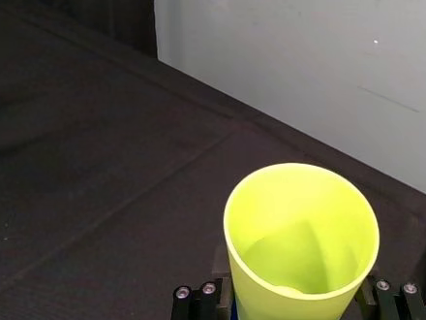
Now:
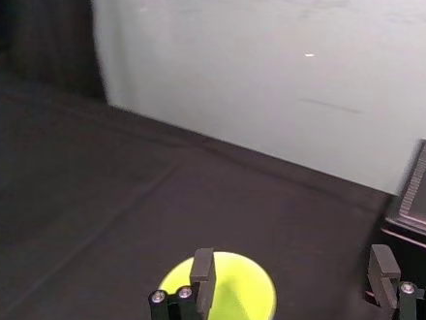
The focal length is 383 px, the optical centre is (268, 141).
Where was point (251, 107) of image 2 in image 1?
[301, 87]
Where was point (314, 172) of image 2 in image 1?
[370, 169]
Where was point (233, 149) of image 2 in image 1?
[286, 130]
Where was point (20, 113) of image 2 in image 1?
[72, 58]
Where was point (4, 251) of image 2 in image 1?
[42, 199]
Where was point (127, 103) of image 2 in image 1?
[173, 63]
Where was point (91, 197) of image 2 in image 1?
[134, 157]
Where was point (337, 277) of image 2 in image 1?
hidden
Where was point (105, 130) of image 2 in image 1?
[154, 88]
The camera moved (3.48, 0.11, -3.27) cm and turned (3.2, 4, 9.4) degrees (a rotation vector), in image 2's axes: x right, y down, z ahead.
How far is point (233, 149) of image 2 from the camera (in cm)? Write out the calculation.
In image 1: (286, 130)
Lens distortion: small
With the camera's turn undone = (286, 130) rotated by (-3.2, -4, -9.4) degrees = (259, 151)
Disparity in x = 259 − 233 = 26 px
Pixels from centre = 259 − 268 = -9 px
Depth = (focal length × move right − pixels from centre × move ahead) ÷ disparity = (383 × 3.48 − (-9) × (-3.27)) ÷ 26 = (1332.84 − 29.43) ÷ 26 = 1303.41 ÷ 26 = 50.1 cm
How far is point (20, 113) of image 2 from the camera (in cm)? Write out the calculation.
In image 1: (72, 58)
Lens distortion: small
With the camera's turn undone = (72, 58) rotated by (-3.2, -4, -9.4) degrees = (29, 113)
Disparity in x = 29 − 20 = 9 px, too small to triangulate
Estimated depth ≈ 57.7 cm
